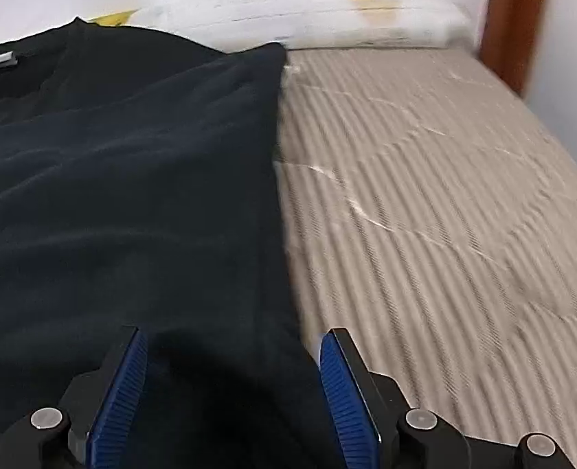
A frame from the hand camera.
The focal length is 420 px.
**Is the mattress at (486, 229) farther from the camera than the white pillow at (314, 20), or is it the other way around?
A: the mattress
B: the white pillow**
B

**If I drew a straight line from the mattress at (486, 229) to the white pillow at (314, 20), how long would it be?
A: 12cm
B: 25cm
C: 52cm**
B

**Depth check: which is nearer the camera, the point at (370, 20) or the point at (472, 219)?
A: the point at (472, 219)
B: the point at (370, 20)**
A

